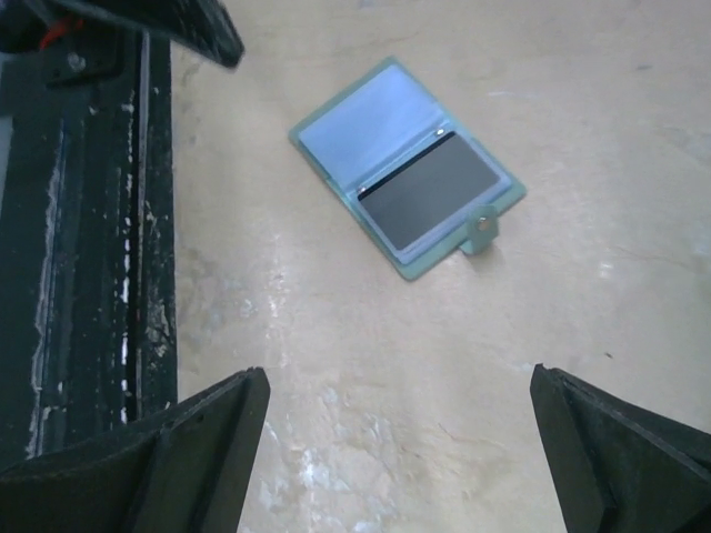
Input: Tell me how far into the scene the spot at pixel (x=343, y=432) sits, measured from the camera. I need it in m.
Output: 0.301 meters, roughly.
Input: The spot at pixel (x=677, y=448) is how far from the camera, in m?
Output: 0.072 meters or so.
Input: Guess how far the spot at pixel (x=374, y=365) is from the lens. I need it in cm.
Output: Looks like 31.0 centimeters.
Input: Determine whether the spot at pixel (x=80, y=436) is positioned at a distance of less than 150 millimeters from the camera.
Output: no
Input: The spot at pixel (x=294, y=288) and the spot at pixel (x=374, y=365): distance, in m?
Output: About 0.080 meters.
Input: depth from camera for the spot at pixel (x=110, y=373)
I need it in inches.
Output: 13.8 inches.
